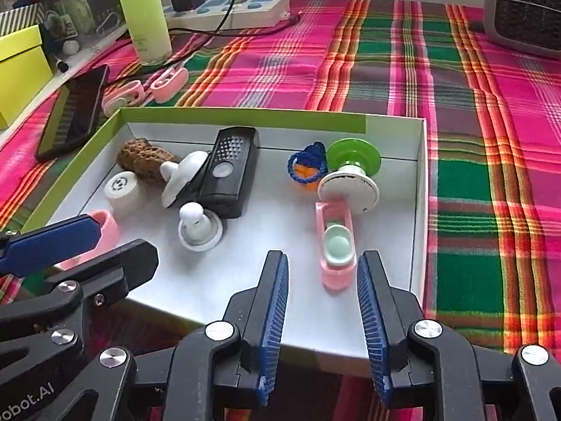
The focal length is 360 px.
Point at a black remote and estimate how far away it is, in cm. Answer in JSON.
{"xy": [223, 190], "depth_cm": 19.9}
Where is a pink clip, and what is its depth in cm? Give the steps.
Location: (332, 217)
Endpoints: (333, 201), (340, 289)
Apparent span = √((340 - 333)² + (289 - 201)²) = 88 px
Physical span ≈ 4.6 cm
Depth = focal length × physical span / apparent span = 360 × 4.6 / 88 = 18.8 cm
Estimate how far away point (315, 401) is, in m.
0.136
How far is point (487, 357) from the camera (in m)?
0.070
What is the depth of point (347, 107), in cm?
28.5
